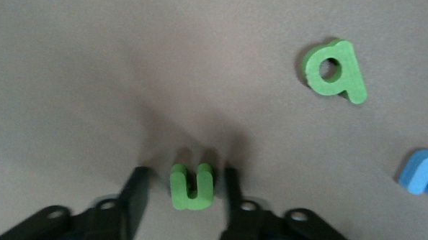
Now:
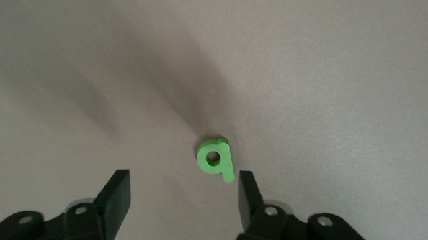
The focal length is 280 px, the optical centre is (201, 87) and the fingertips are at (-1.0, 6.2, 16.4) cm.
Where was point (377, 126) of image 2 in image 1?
out of view
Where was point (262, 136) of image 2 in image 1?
[400, 24]
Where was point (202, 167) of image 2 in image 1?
[315, 87]
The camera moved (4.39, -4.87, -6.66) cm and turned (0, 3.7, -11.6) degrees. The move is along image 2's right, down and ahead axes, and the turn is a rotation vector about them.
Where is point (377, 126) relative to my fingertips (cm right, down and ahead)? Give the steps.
Match in image 1: out of view, so can't triangulate
Depth by eye ≈ 19.6 cm
Right of the camera ≈ 12.5 cm
Down from the camera ≈ 2.7 cm
Offset = (right, down, depth) − fingertips = (12.5, 2.7, 19.6) − (-1.0, 6.2, 16.4) = (13.5, -3.5, 3.2) cm
Would closing now pinch that exact spot? no
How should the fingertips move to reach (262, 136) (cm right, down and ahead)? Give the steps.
Match in image 1: (400, 24)
Lens distortion: small
Corrected for the turn = (400, 24) rotated by (0, -3.7, 11.6) degrees = (382, 64)
Shift in x = 382 − 262 = 120 px
Pixels from centre = 382 − 201 = 181 px
Depth = (focal length × move right − pixels from centre × move ahead) / shift = (280 × 4.39 − 181 × (-6.66)) / 120 = (1229.2 − (-1205.46)) / 120 = 2434.66 / 120 = 20.3 cm
Right of the camera = (x − centre x) × depth / focal length = (262 − 201) × 20.3 / 280 = 4.4 cm
Down from the camera = (y − centre y) × depth / focal length = (136 − 87) × 20.3 / 280 = 3.6 cm
Offset = (right, down, depth) − fingertips = (4.4, 3.6, 20.3) − (-1.0, 6.2, 16.4) = (5.4, -2.6, 3.9) cm
Would closing now pinch that exact spot? no
